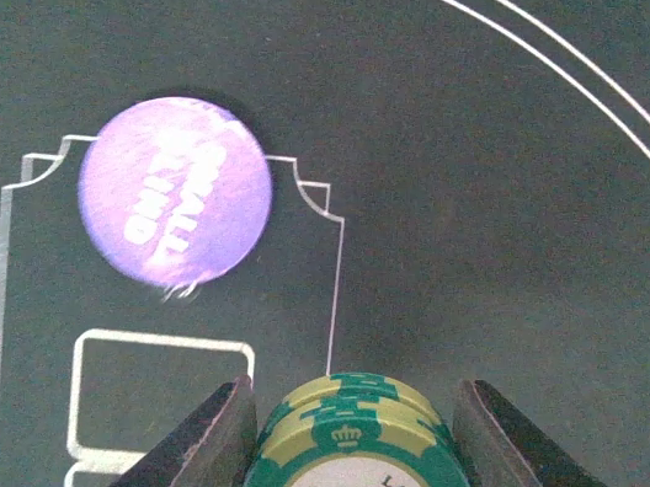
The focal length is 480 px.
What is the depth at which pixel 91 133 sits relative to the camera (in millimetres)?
124

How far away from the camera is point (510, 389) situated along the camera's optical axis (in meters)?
0.13

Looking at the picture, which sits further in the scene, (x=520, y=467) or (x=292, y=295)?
(x=292, y=295)

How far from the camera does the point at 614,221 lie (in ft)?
0.42

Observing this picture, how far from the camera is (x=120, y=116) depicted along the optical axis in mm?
121

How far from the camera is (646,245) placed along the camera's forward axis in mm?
127

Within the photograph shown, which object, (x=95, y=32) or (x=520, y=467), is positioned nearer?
(x=520, y=467)

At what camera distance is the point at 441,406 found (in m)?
0.13

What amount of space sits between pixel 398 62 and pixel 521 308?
0.240 ft

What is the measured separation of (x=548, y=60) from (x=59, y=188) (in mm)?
132

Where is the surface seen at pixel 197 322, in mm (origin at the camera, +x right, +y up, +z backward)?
(-33, -21, -128)

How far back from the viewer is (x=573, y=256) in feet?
0.42

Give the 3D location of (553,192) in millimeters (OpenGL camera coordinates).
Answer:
(61, 14, -126)

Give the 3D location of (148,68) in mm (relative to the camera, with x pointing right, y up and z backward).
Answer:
(-45, 45, -123)

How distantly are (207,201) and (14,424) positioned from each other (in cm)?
7.9

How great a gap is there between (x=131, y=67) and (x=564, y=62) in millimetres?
113

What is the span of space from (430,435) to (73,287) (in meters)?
0.10

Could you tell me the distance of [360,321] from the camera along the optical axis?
0.420ft

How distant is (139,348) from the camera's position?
12.8 cm

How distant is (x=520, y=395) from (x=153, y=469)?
0.10 m
